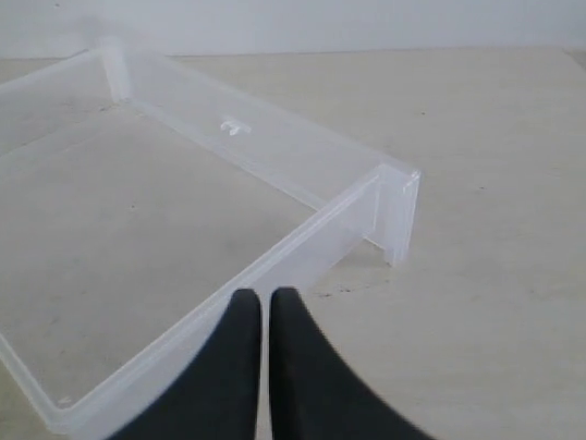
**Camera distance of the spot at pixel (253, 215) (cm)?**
Approx. 41.5 cm.

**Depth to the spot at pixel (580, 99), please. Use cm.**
Approx. 56.1 cm.

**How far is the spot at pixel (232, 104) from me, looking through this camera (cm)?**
Approx. 44.4 cm.

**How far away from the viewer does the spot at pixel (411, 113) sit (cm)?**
Approx. 53.7 cm.

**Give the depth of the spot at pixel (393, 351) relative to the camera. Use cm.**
Approx. 32.1 cm.

